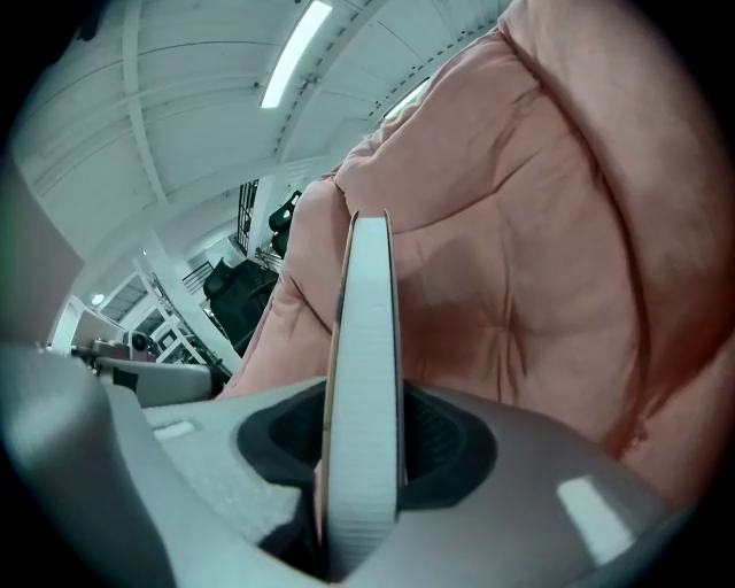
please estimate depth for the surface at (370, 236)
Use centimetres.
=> 12.2
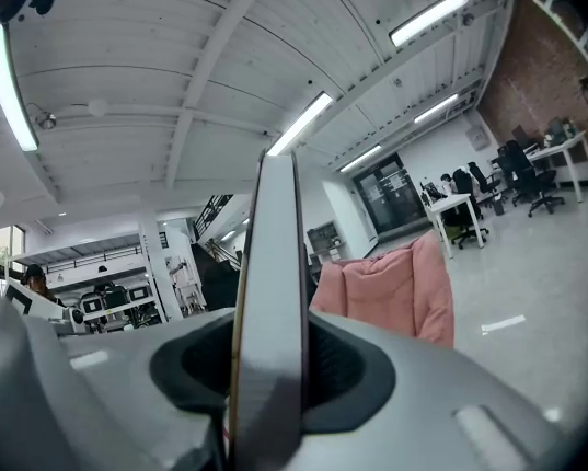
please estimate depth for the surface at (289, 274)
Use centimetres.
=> 9.0
